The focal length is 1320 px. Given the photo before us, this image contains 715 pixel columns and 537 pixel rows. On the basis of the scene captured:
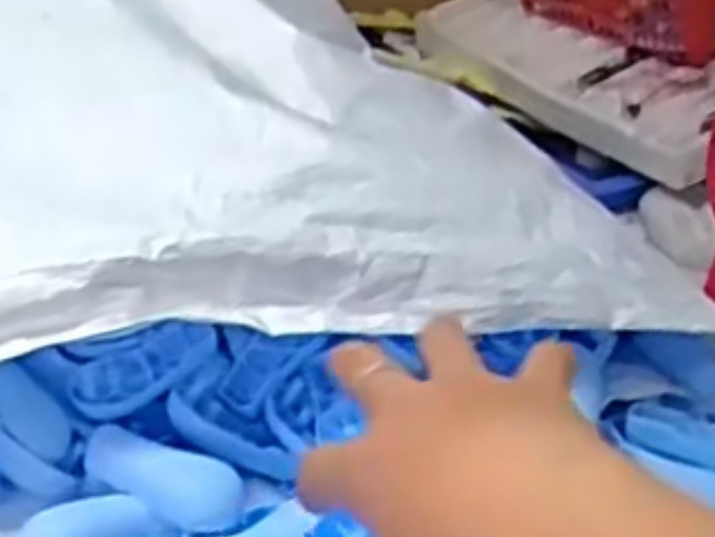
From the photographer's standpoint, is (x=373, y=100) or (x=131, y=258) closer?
(x=131, y=258)

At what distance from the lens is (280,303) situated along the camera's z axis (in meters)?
0.565

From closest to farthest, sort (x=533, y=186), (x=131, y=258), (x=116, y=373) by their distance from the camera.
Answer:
(x=131, y=258) → (x=116, y=373) → (x=533, y=186)

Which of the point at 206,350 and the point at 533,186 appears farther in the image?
the point at 533,186

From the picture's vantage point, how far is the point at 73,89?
610 mm

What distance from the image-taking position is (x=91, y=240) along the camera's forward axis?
0.542 meters

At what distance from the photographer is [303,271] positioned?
1.867ft

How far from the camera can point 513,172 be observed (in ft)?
2.202

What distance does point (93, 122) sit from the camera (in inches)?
23.67

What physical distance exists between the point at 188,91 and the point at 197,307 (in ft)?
0.383

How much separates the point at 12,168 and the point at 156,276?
0.095m

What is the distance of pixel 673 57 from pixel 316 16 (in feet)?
1.370

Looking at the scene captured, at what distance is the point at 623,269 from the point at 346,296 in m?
0.159

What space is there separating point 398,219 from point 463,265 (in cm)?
3.7

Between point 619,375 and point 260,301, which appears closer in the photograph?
point 260,301

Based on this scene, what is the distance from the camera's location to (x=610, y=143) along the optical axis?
1.081m

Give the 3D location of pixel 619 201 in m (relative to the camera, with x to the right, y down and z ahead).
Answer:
(0.218, -0.055, 1.085)

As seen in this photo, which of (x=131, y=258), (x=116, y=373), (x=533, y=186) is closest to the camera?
(x=131, y=258)

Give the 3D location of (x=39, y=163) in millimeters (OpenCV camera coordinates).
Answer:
(-138, -46, 588)

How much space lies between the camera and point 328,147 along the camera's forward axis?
605 mm

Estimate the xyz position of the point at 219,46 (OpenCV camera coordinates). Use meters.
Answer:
(-0.076, -0.124, 0.739)

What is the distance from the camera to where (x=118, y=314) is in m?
0.538

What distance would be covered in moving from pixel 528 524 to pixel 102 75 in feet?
1.208
